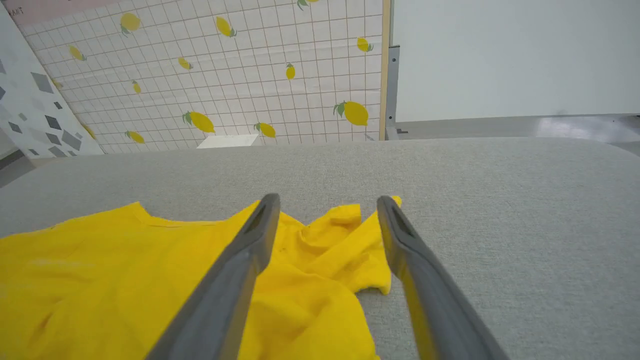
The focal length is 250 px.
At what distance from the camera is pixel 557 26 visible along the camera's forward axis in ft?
2.526

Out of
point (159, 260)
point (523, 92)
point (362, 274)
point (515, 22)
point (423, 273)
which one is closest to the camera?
point (423, 273)

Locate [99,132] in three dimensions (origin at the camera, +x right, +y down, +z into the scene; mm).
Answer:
(-966, -203, 1040)

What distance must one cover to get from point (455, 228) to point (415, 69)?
85.7 cm

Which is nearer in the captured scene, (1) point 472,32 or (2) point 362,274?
(2) point 362,274

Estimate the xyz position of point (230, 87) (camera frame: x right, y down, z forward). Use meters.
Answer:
(-0.314, -0.318, 0.852)

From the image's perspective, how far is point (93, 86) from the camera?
90.6cm

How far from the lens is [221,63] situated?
2.644 ft

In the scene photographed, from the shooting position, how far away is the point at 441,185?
270 millimetres

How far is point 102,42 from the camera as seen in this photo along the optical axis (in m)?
0.799

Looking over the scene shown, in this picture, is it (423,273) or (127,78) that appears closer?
(423,273)

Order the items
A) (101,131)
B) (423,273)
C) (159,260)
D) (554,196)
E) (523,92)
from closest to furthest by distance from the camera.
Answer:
(423,273)
(159,260)
(554,196)
(523,92)
(101,131)

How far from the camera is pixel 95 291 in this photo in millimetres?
176

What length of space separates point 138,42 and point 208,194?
2.707 feet

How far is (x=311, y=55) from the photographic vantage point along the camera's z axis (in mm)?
760

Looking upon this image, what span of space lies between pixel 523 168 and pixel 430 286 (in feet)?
1.000

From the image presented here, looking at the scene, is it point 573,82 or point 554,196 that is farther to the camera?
point 573,82

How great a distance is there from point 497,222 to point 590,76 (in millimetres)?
1103

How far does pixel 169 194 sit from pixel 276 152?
6.17 inches

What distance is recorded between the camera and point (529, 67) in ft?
2.810

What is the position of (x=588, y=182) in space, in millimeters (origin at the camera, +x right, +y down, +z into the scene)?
(292, 4, 258)

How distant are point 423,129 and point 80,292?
43.78 inches

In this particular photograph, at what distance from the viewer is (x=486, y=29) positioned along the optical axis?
0.805m
